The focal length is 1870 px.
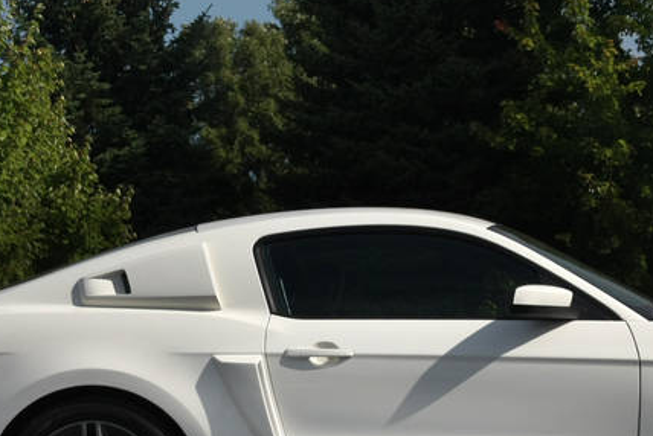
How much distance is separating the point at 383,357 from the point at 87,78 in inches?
1841

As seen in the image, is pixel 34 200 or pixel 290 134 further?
pixel 290 134

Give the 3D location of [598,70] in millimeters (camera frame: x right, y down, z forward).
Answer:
(6285, -3405, 43037)

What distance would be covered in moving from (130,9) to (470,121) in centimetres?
1857

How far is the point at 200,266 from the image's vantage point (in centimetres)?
805

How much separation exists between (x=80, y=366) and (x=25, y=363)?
25cm

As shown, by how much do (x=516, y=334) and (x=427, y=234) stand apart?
63 centimetres

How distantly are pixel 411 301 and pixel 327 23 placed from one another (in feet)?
117

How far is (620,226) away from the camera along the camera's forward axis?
1712 inches

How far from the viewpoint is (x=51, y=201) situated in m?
35.7

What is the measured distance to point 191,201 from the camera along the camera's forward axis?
54.6 metres

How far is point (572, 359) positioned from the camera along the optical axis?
302 inches

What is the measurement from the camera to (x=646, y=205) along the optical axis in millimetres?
44213

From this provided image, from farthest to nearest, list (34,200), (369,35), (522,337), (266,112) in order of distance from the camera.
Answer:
1. (266,112)
2. (369,35)
3. (34,200)
4. (522,337)

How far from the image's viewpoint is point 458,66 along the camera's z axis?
1635 inches

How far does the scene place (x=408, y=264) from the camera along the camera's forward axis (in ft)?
26.3

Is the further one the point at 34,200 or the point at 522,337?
the point at 34,200

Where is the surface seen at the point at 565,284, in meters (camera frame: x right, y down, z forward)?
(1.01, 0.28, 7.89)

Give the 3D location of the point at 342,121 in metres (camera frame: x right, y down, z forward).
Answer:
(0.36, -2.17, 42.02)

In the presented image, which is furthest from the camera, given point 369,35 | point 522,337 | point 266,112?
point 266,112

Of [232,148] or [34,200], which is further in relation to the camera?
[232,148]

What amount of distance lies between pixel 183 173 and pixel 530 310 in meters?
47.8

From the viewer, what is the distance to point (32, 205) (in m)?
28.6
